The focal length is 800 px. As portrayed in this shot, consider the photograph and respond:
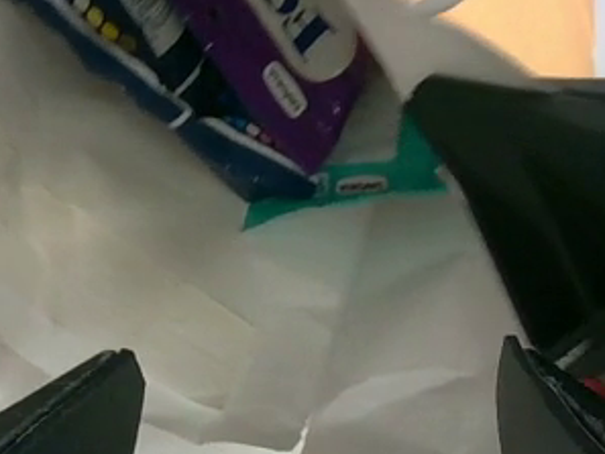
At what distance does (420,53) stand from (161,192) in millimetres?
150

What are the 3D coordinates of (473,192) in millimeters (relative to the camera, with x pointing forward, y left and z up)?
(201, -44, 9)

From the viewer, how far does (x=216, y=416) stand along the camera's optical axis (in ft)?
0.97

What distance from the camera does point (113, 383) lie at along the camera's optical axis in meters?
0.14

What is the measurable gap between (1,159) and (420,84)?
6.16 inches

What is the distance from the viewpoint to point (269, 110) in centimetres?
28.7

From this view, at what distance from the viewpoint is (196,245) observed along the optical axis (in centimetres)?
32.0

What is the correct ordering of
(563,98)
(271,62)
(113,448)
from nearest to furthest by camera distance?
(113,448) → (563,98) → (271,62)

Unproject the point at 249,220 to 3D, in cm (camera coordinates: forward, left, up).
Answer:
(32.3, 2.1, 0.2)

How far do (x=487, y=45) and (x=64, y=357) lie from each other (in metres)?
0.18

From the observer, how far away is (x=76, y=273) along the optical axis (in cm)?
29.4

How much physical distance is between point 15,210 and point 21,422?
18.4 cm

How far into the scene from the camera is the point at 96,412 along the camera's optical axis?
5.07 inches

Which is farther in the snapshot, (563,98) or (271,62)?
(271,62)

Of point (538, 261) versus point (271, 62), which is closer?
point (538, 261)

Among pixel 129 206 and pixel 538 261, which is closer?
pixel 538 261

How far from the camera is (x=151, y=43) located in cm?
27.8

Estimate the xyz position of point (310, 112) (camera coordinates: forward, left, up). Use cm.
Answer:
(28.8, -0.3, 4.0)

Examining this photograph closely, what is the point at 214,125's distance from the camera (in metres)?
0.30

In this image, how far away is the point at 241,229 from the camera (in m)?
0.32

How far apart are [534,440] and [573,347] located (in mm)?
62

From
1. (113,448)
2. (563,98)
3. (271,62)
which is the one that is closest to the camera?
(113,448)

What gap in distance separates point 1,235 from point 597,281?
0.643 ft
